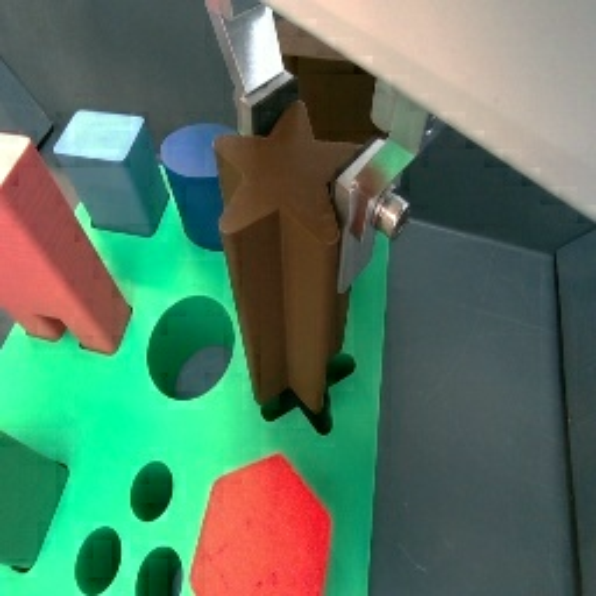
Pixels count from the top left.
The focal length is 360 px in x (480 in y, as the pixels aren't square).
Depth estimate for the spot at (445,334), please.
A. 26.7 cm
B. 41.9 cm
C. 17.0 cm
A
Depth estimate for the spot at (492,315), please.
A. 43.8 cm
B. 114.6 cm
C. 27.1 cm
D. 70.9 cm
C
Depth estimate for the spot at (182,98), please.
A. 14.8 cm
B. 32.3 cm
B
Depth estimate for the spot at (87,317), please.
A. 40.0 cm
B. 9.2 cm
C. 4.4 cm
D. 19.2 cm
D
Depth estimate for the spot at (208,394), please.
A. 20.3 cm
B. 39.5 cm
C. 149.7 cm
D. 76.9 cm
A
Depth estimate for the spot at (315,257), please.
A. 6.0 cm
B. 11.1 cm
B
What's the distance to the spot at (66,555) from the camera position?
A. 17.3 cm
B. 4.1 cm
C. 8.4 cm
A
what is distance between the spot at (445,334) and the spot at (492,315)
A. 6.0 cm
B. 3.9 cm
B
